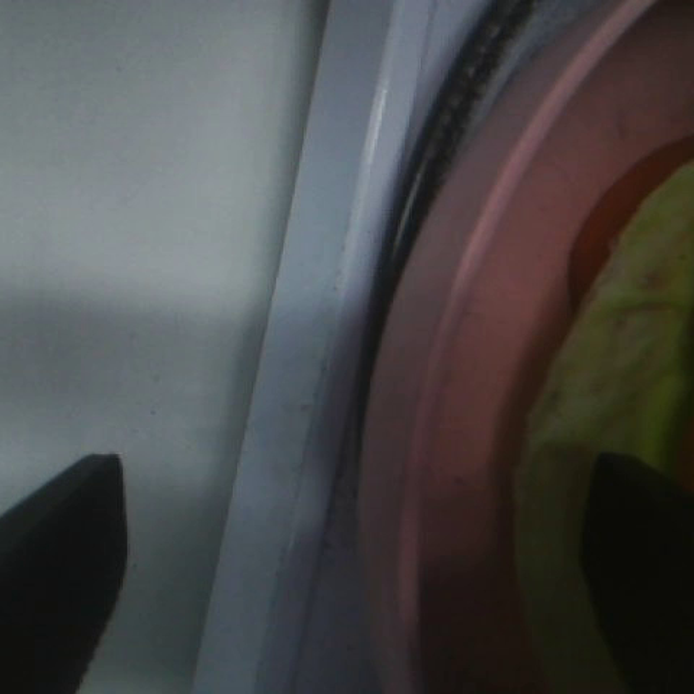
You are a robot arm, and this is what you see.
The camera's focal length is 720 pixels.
Right or left: which way to slide the gripper toward the pink plate at (474, 363)? Tell me briefly.

I'd say right.

Distance the end effector must still advance to draw level with the pink plate at (474, 363)? Tell me briefly.

The pink plate at (474, 363): 18 mm.

